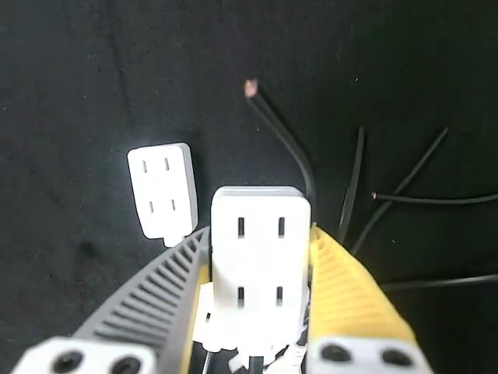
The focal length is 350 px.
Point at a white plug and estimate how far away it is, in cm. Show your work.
Position in the image: (161, 171)
Edges: (134, 200), (195, 191)
Apparent size = √((195 − 134)² + (200 − 191)²) = 62 px
Physical size ≈ 3.2 cm
Distance from the camera = focal length × physical size / apparent size = 350 × 3.2 / 62 = 18.1 cm
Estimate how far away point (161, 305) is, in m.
0.090
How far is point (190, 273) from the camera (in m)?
0.104
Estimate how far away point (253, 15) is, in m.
0.180
